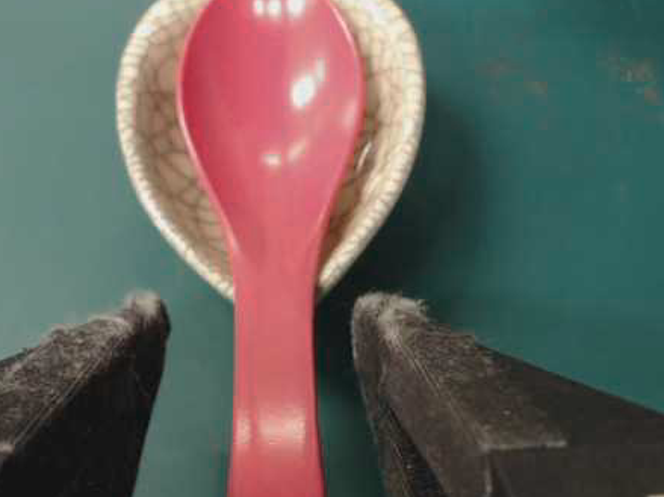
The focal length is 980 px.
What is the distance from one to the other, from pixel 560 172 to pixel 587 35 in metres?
0.04

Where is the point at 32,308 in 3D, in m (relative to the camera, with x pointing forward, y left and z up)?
(0.196, 0.061, -0.012)

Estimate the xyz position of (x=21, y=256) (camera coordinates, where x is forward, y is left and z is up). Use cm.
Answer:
(20.4, 6.5, -0.2)

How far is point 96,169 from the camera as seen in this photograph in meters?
0.22

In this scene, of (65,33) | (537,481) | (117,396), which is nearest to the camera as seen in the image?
(537,481)

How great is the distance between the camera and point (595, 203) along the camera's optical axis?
0.21 meters

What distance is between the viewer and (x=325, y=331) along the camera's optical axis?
0.19m

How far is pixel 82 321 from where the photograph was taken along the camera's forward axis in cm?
19.5

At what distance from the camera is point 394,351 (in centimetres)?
12.8

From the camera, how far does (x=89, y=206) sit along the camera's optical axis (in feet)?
0.69

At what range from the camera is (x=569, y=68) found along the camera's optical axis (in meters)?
0.23

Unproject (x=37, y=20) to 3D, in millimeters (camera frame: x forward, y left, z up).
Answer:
(246, 74, 57)

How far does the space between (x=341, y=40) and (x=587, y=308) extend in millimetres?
72

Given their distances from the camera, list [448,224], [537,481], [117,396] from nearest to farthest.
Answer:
1. [537,481]
2. [117,396]
3. [448,224]

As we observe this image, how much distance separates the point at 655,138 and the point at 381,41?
6.6cm

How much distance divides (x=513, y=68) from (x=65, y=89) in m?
0.10

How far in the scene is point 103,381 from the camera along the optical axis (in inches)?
4.50

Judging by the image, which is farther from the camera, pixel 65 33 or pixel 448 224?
pixel 65 33

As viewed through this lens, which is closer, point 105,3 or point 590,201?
point 590,201

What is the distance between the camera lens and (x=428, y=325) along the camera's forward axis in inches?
5.57

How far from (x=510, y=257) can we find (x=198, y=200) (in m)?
0.06

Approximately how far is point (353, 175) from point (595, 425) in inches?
4.16
